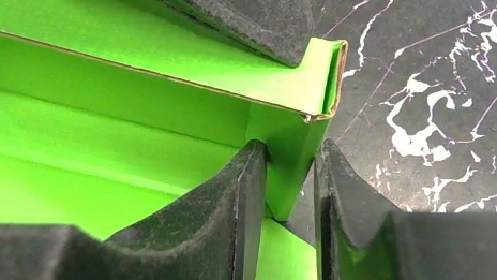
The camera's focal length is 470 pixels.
gripper advance to level with the paper box at (101, 102): 1.0 inches
lateral correction for the paper box at (101, 102): left
